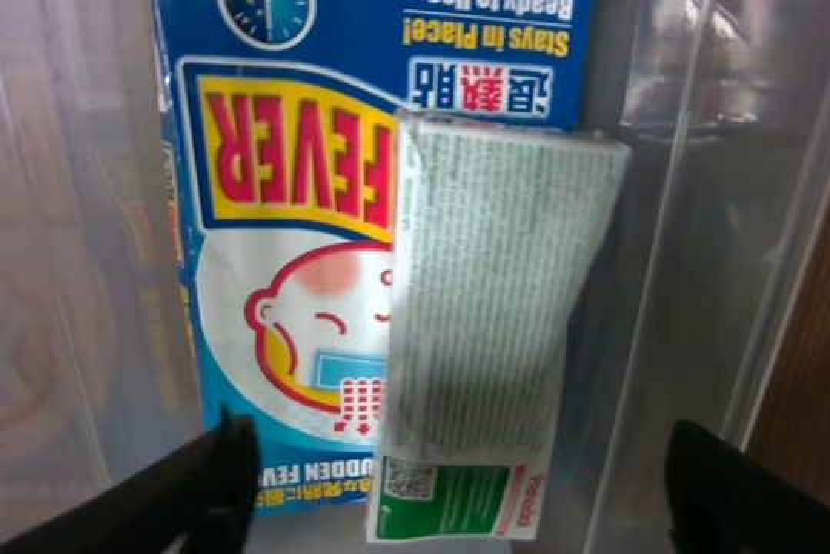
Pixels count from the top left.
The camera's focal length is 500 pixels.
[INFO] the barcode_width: 1.4 cm
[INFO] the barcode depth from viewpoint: 13.8 cm
